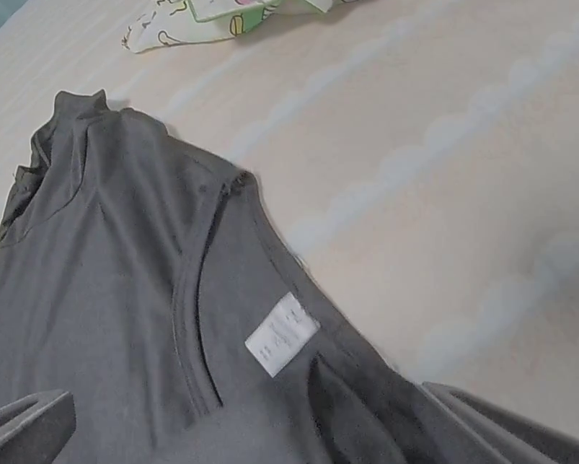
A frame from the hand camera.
Q: From the camera, how far is the point at (232, 276)? Roughly is fine.
A: Approximately 0.18 m.
Q: Tell me the distance between the point at (327, 457) and the point at (232, 276). Roughly is fine.
A: Approximately 0.09 m.
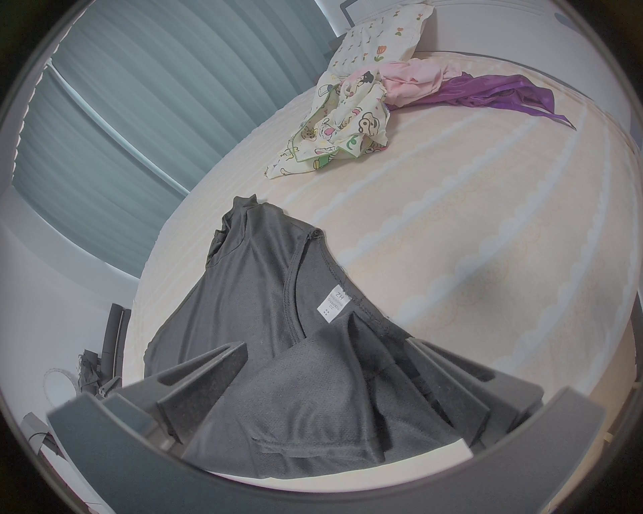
Q: From the camera, how far is the point at (428, 298)? Roughly is fine.
A: Approximately 0.12 m.
Q: Tell me the distance between the point at (340, 133) and the point at (177, 199). Roughly is fine.
A: Approximately 1.76 m.
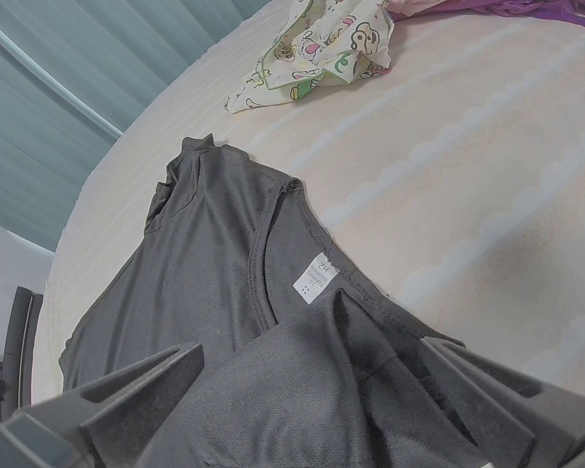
Q: From the camera, how far is the point at (264, 38)? Roughly is fine.
A: Approximately 0.51 m.
Q: Tell me the distance between the point at (105, 153) and the point at (275, 159). Roughly is fine.
A: Approximately 1.77 m.
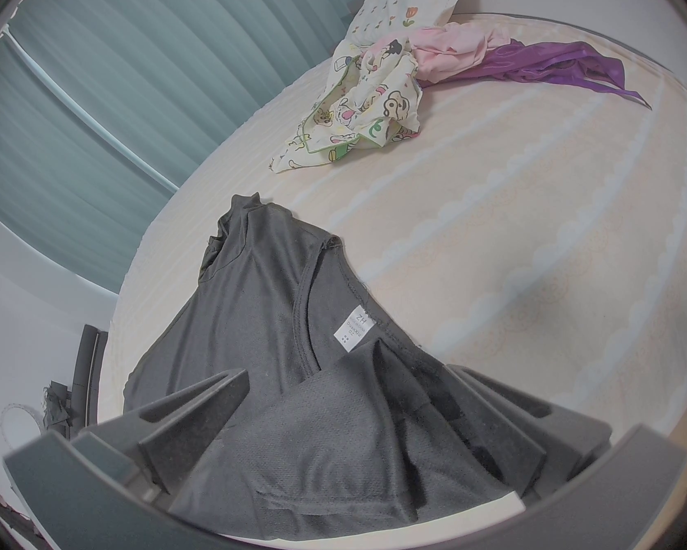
Q: From the camera, how far is the point at (158, 191)? Roughly is fine.
A: Approximately 1.18 m.
Q: Tell me the distance between the point at (158, 191) and the point at (402, 181). Roughly is fine.
A: Approximately 1.81 m.
